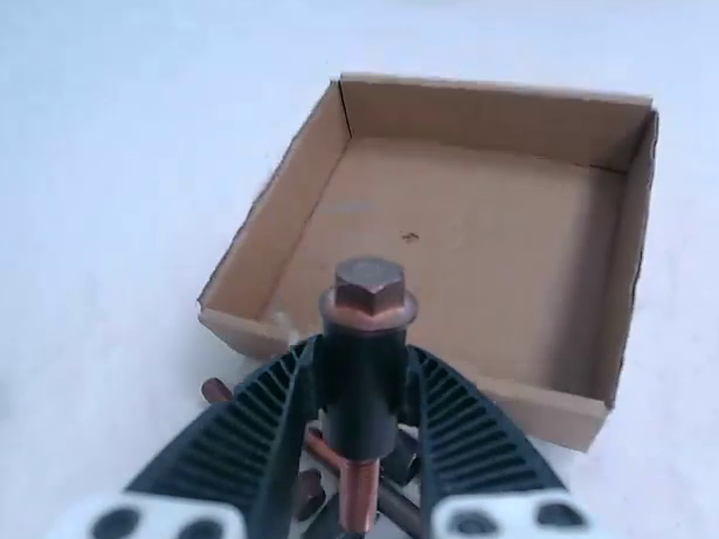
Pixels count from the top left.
Q1. Which is further off, the copper bolt located at x=367, y=292 or point x=489, y=47?
A1. point x=489, y=47

Q2. What distance separates the black sleeve located at x=361, y=393 from the camera?
A2. about 117 mm

Q3. Which is the closer of the two, point x=355, y=396 or point x=475, y=262?
A3. point x=355, y=396

